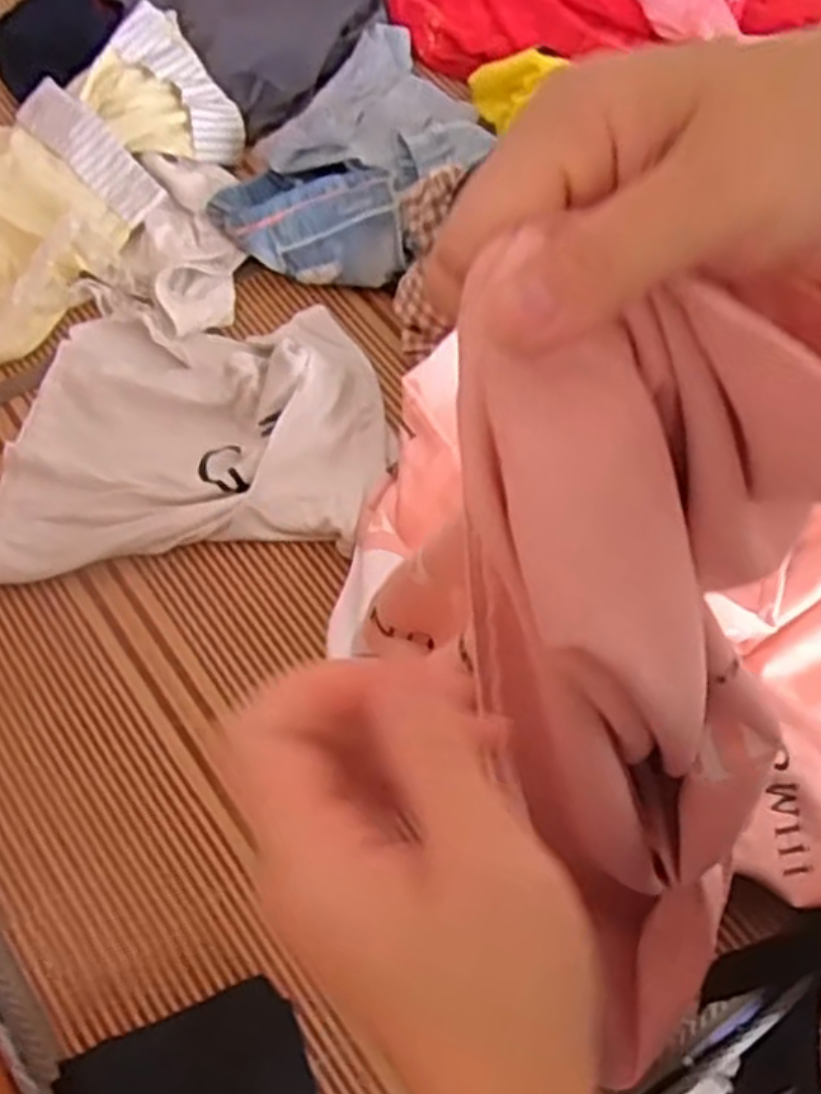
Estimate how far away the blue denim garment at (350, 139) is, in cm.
105.9
